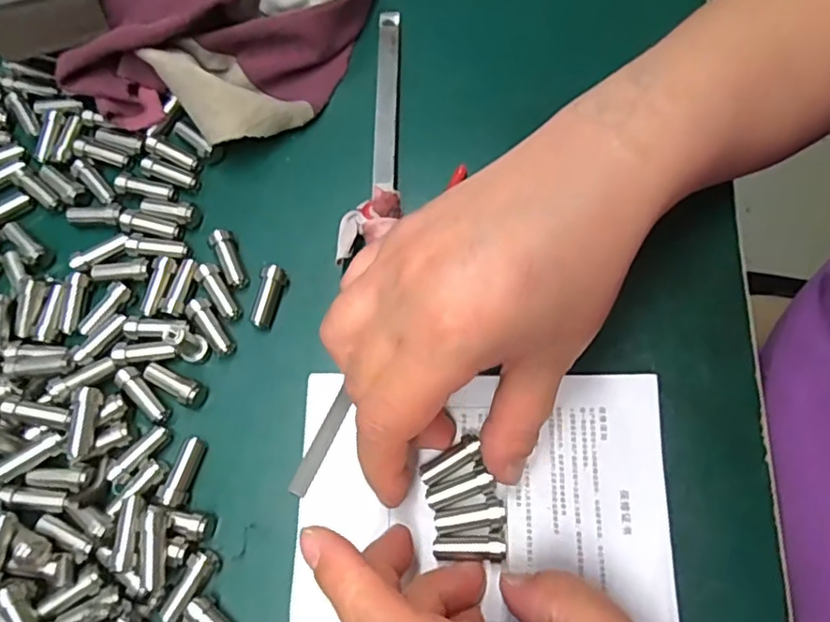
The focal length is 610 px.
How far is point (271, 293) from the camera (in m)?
0.262
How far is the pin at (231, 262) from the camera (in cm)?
27.4
